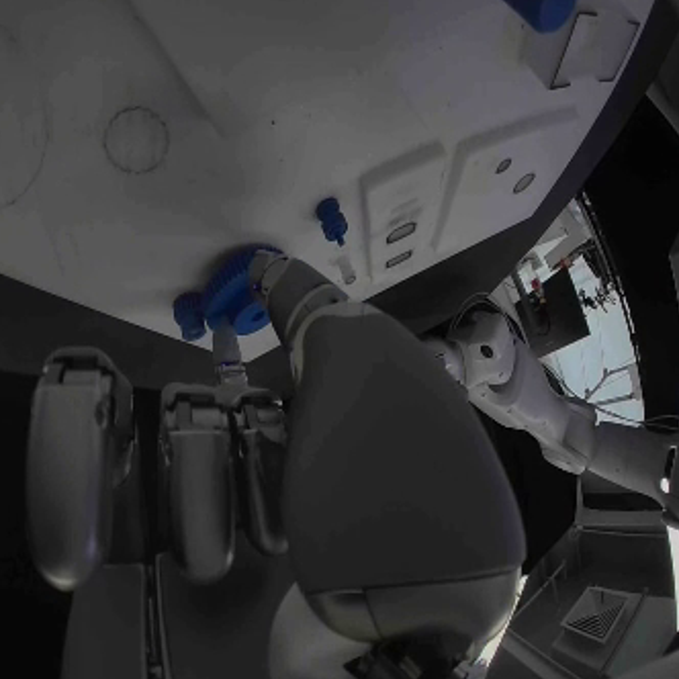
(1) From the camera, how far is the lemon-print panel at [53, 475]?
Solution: I don't see a lemon-print panel.
(2) Estimate depth: the gear at [215, 301].
Solution: It's 0.147 m away.
